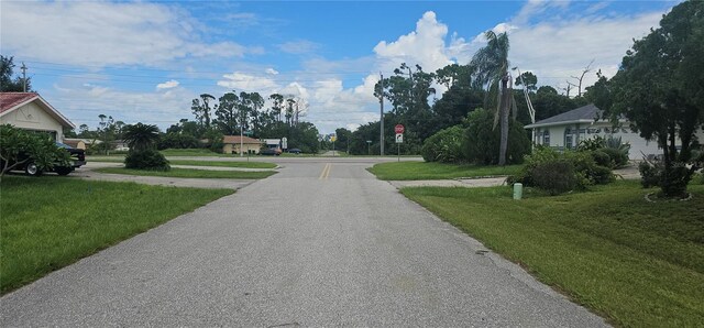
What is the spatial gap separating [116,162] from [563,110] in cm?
5416

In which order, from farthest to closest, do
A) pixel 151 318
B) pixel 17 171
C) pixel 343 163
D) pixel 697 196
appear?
pixel 343 163 > pixel 17 171 > pixel 697 196 > pixel 151 318

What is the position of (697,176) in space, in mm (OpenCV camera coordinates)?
(11378, 416, 16766)

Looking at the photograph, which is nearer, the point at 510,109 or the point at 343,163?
the point at 510,109

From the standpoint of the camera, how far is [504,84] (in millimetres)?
28172

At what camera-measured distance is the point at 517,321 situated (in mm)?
4570

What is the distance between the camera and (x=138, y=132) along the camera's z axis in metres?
30.7

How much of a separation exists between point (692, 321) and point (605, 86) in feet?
32.6

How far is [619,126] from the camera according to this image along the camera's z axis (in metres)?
13.5

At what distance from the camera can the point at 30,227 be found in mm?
9445

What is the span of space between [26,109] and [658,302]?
89.9ft

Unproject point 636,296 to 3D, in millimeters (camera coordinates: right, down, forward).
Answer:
(3009, 1403, 5395)

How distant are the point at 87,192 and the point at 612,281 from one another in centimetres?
1428

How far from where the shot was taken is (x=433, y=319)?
4.60 meters

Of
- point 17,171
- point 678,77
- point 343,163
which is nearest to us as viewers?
point 678,77

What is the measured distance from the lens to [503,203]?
15203mm

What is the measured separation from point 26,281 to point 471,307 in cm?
495

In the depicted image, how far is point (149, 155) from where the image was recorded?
29938 mm

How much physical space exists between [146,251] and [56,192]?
908cm

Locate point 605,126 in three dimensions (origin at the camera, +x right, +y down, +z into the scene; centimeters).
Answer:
(1644, -246, 3306)

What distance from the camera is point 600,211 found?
12445mm

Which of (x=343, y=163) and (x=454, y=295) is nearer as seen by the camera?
(x=454, y=295)

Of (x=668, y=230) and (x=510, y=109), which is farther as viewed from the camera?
(x=510, y=109)
